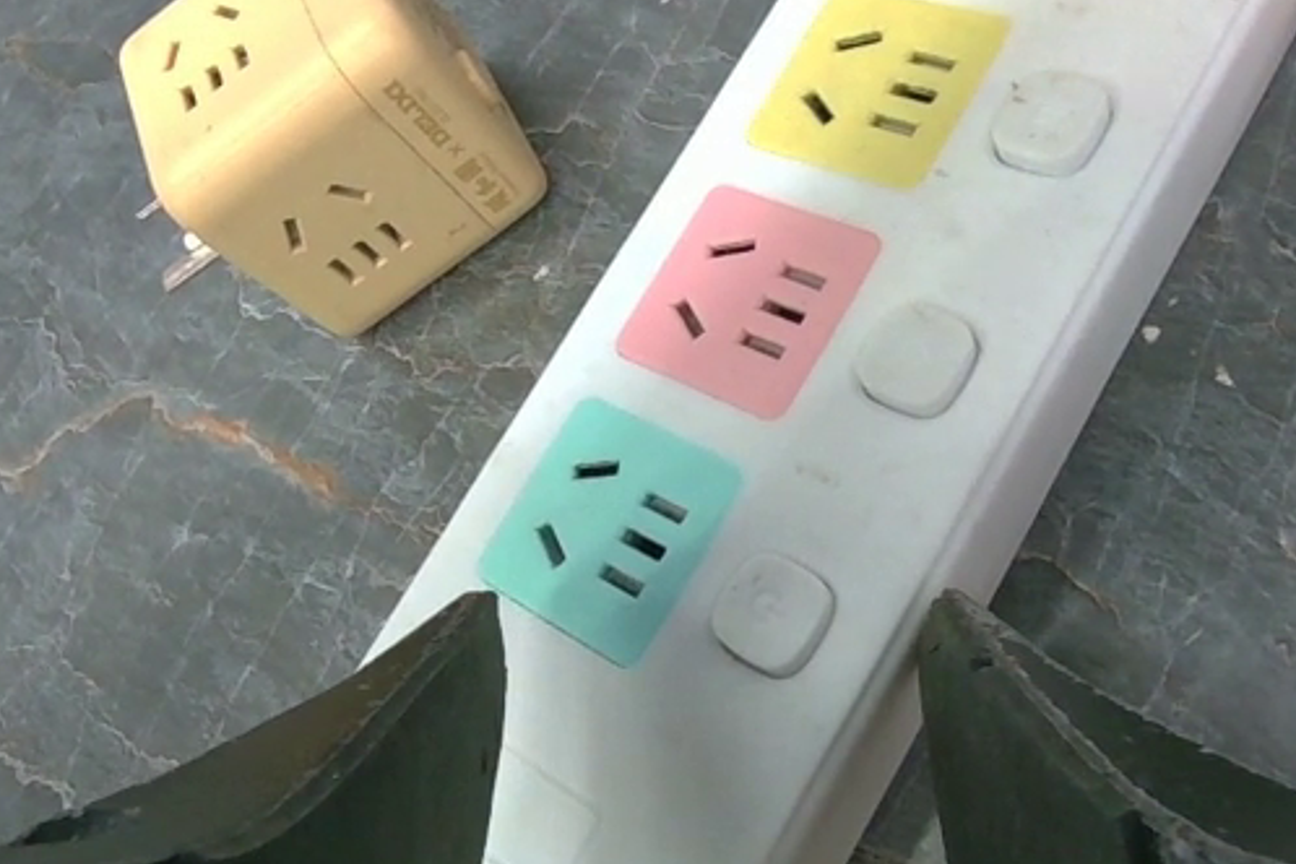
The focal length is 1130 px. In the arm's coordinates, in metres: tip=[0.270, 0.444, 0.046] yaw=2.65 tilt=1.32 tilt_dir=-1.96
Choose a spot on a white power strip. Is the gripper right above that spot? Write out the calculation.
White power strip: pixel (740, 542)
Going straight down, the gripper lands at: (729, 628)
Error right in the image ≈ 0.001 m
Error up in the image ≈ 0.012 m
Image right, in the arm's axes = (cos(yaw), sin(yaw)) = (cos(2.65), sin(2.65)) = (-0.882, 0.472)
Image up, in the arm's axes = (-sin(yaw), cos(yaw)) = (-0.472, -0.882)
Move = error right × image right + error up × image up = 0.001 × (-0.882, 0.472) + 0.012 × (-0.472, -0.882) = (-0.007, -0.010) m
Goal = tip + move = (0.270, 0.444) + (-0.007, -0.010) = (0.263, 0.434) m
Length of the move = √((-0.007)² + (-0.010)²) = 0.012 m
Lined up (within 0.02 m)? 0.012 < 0.02, so yes
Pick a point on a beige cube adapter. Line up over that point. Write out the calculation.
Beige cube adapter: pixel (342, 160)
Going straight down, the gripper lands at: (729, 628)
Error right in the image ≈ -0.072 m
Error up in the image ≈ 0.093 m
Image right, in the arm's axes = (cos(yaw), sin(yaw)) = (cos(2.65), sin(2.65)) = (-0.882, 0.472)
Image up, in the arm's axes = (-sin(yaw), cos(yaw)) = (-0.472, -0.882)
Move = error right × image right + error up × image up = -0.072 × (-0.882, 0.472) + 0.093 × (-0.472, -0.882) = (0.020, -0.116) m
Goal = tip + move = (0.270, 0.444) + (0.020, -0.116) = (0.290, 0.328) m
Length of the move = √(0.020² + (-0.116)²) = 0.118 m
Lined up before the move (within 0.02 m)? 0.118 ≥ 0.02, so no
